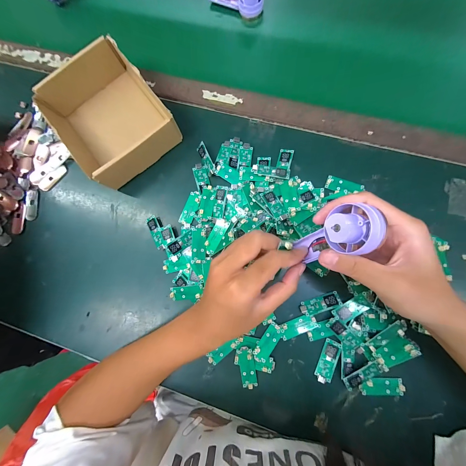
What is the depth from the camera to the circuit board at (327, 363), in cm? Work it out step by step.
Opposite edges: (334, 340), (320, 382)
True size parallel to the image plane: about 5.6 cm
Size in the image = sqrt((334 - 320)^2 + (382 - 340)^2) = 44 px
Focal length: about 220 px
Distance from the camera = focal length * true size / size in the image = 220 * 5.6 / 44 = 28.0 cm
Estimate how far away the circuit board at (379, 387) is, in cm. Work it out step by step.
Opposite edges: (358, 386), (405, 387)
True size parallel to the image plane: about 5.7 cm
Size in the image = sqrt((405 - 358)^2 + (387 - 386)^2) = 47 px
Distance from the camera = focal length * true size / size in the image = 220 * 5.7 / 47 = 26.7 cm
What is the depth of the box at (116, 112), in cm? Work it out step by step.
Opposite edges: (66, 61), (148, 168)
True size parallel to the image plane: about 19.5 cm
Size in the image = sqrt((148 - 66)^2 + (168 - 61)^2) = 135 px
Distance from the camera = focal length * true size / size in the image = 220 * 19.5 / 135 = 31.8 cm
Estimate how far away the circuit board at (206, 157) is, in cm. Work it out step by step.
Opposite edges: (199, 144), (213, 173)
True size parallel to the image plane: about 4.7 cm
Size in the image = sqrt((213 - 199)^2 + (173 - 144)^2) = 32 px
Distance from the camera = focal length * true size / size in the image = 220 * 4.7 / 32 = 32.3 cm
